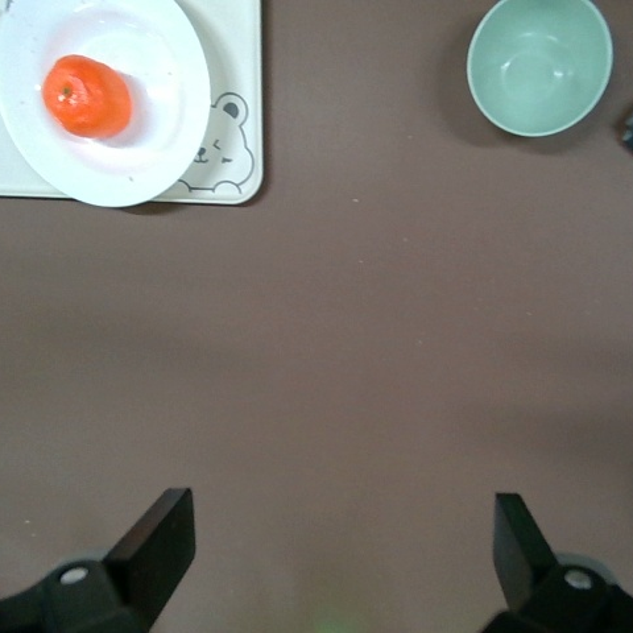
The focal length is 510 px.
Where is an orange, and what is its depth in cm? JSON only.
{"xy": [86, 98], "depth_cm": 47.9}
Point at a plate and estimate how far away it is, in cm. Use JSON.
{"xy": [145, 38], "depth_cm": 51.9}
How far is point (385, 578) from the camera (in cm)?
62.5
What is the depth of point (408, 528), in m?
0.606
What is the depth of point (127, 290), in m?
0.581
